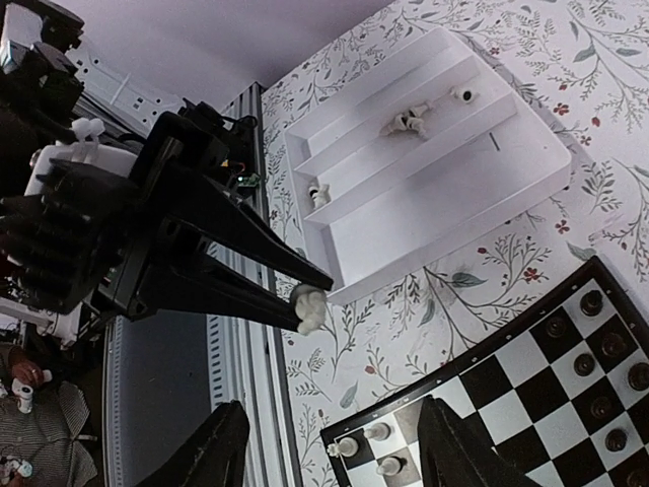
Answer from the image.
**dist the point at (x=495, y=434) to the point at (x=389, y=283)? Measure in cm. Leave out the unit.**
16.9

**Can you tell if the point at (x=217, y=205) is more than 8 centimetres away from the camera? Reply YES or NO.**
YES

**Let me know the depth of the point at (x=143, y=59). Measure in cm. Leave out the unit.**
58.8

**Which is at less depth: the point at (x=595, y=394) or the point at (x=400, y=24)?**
point at (x=595, y=394)

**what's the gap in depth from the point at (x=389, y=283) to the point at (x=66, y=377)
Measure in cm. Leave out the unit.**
49.3

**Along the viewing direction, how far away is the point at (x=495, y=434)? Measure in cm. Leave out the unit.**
20.5

